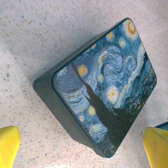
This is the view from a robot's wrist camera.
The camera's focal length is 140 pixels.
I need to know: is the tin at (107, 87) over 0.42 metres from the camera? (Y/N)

N.

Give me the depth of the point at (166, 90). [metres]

0.436

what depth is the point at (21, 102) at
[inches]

7.2

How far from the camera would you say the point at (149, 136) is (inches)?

3.4

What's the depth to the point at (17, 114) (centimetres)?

17.8

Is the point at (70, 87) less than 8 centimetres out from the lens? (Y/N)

N.

